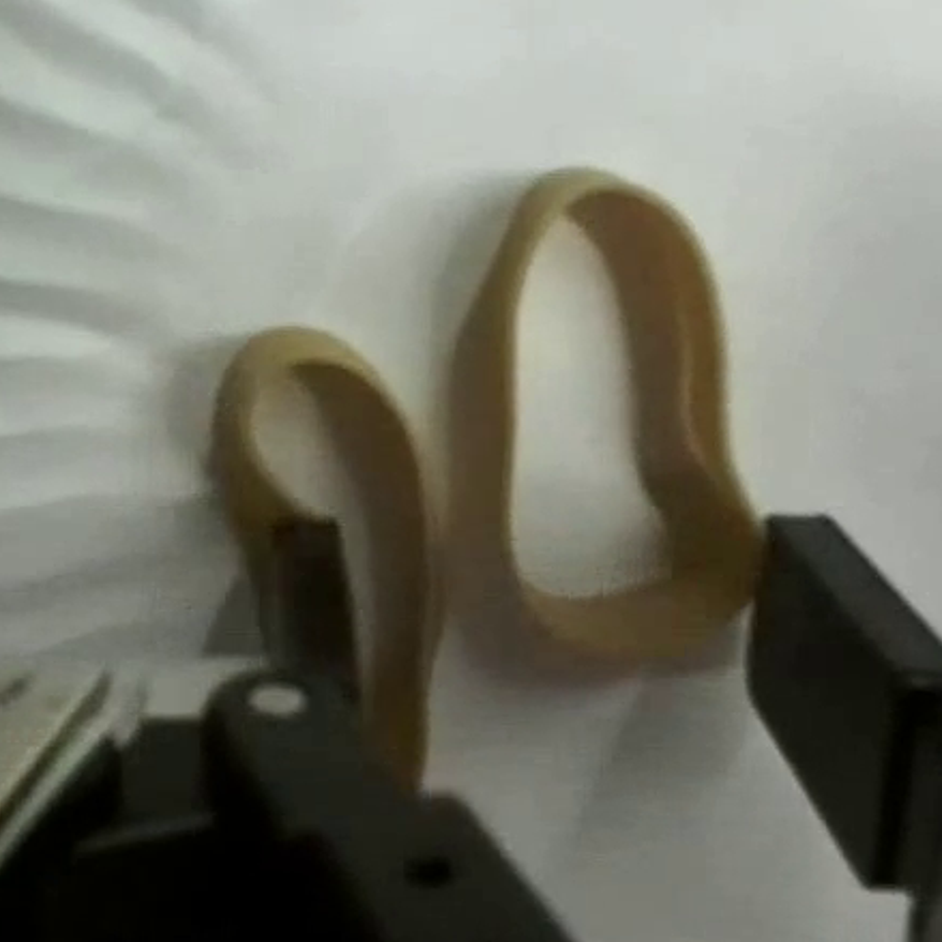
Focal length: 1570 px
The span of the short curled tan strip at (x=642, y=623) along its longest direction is 2 inches.
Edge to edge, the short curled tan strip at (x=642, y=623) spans 1 inch.
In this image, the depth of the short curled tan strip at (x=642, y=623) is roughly 7 inches.
